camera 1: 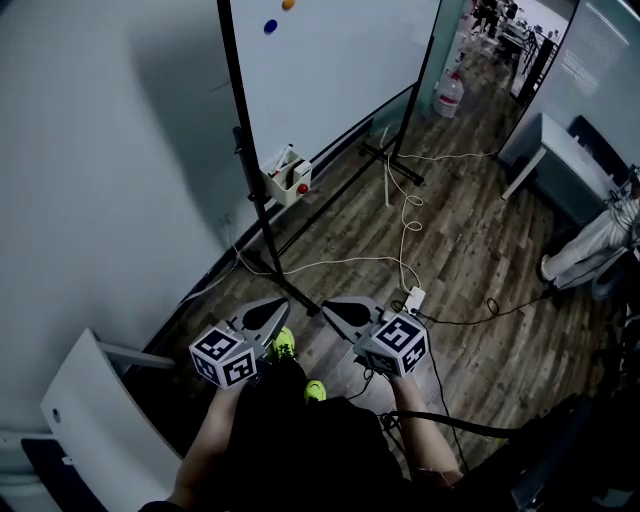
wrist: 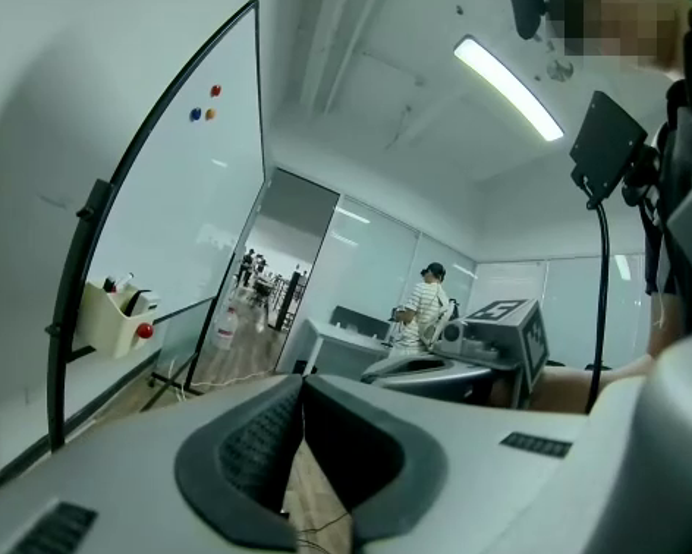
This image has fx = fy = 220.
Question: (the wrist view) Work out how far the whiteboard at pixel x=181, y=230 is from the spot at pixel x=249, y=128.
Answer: About 0.49 metres.

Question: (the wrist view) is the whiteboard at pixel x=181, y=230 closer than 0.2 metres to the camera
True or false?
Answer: False

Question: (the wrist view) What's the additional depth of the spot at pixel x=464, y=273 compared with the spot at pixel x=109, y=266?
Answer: It's 2.98 metres deeper.

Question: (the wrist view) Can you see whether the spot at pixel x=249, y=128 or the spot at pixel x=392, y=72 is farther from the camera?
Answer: The spot at pixel x=392, y=72 is farther.

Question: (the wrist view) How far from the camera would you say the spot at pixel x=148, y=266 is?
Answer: 0.40 metres or so.

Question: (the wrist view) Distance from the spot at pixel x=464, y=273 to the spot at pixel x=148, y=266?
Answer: Looks like 3.62 metres.

